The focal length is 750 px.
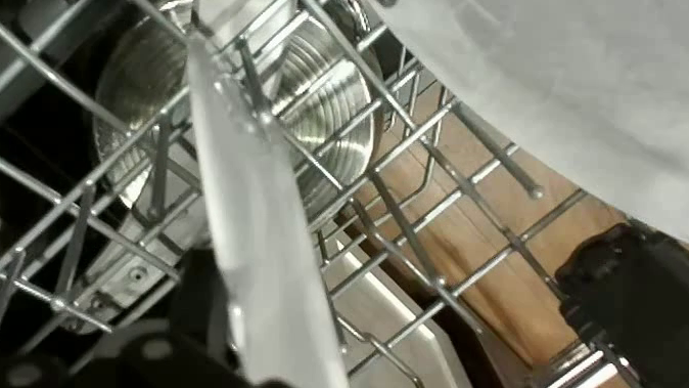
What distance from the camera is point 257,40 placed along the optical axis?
1.034ft

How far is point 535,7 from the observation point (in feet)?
0.71

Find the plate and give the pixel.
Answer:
(253, 212)

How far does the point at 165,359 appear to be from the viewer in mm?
110

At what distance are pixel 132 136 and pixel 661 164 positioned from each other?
18.6 cm

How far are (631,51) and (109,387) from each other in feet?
0.53

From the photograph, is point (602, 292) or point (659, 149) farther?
point (602, 292)

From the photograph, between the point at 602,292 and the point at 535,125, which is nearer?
the point at 535,125

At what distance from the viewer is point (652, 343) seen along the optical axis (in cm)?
15.4

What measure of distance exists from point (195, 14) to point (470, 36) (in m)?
0.11

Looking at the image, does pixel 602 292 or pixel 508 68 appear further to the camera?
pixel 602 292

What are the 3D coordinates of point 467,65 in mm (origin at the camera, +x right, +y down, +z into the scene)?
(46, -48, 285)

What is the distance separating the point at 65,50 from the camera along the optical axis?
26.1 cm

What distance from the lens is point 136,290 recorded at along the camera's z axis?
0.35 m

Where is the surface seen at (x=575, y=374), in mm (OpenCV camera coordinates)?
(102, 80, 340)

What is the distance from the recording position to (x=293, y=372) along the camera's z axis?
0.17 metres

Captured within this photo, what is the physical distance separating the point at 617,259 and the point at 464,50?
136 millimetres

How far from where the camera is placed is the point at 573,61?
0.23 m

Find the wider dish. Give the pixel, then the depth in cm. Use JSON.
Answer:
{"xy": [636, 49], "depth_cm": 20.4}
